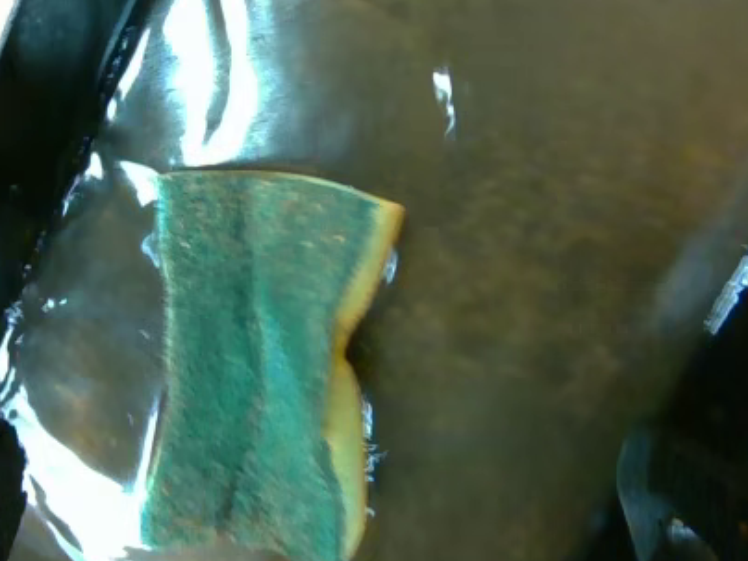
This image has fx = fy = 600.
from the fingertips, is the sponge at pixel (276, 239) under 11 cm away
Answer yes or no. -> yes
